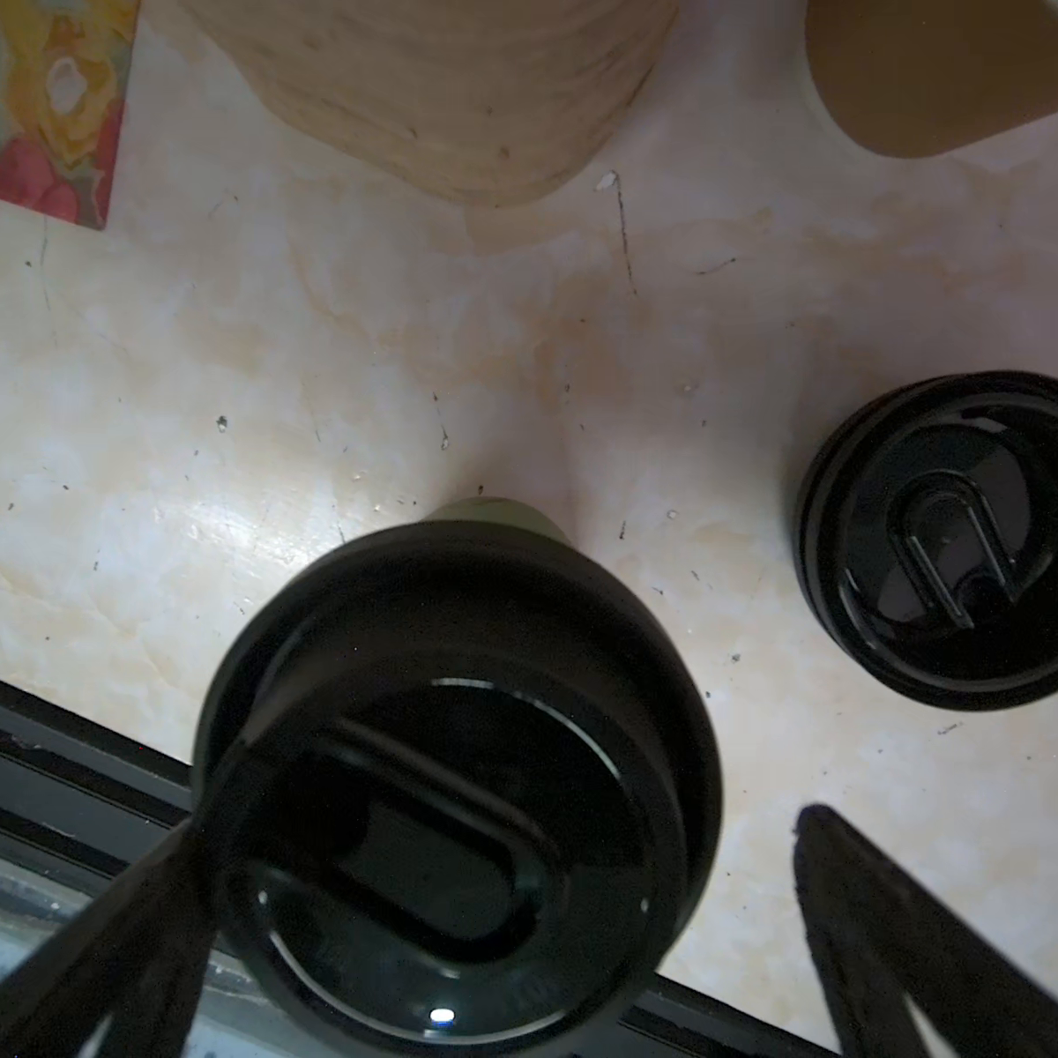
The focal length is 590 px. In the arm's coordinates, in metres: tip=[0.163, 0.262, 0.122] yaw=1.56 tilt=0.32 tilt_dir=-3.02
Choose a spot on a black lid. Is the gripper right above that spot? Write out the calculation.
Black lid: pixel (980, 516)
Where the gripper would land: (513, 847)
Gap right in the picture ≈ 0.140 m
Gap up in the picture ≈ 0.037 m
Picture right, in the arm's axes = (cos(yaw), sin(yaw)) = (cos(1.56), sin(1.56)) = (0.011, 1.000)
Picture up, in the arm's axes = (-sin(yaw), cos(yaw)) = (-1.000, 0.011)
Move = gap right × picture right + gap up × picture up = 0.140 × (0.011, 1.000) + 0.037 × (-1.000, 0.011) = (-0.035, 0.140) m
Target = tip + move = (0.163, 0.262) + (-0.035, 0.140) = (0.128, 0.402) m
Distance to move = √((-0.035)² + 0.140²) = 0.144 m
Lined up (within 0.02 m)? 0.144 ≥ 0.02, so no
